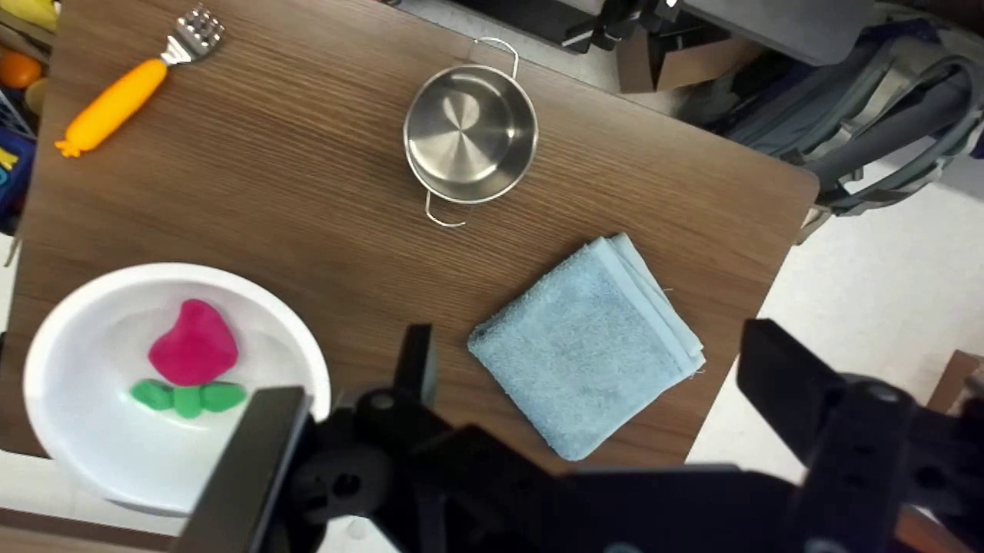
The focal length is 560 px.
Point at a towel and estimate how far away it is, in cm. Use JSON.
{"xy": [586, 348], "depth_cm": 52.7}
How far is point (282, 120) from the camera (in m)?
0.446
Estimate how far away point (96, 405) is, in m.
0.432
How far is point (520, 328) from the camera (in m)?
0.505
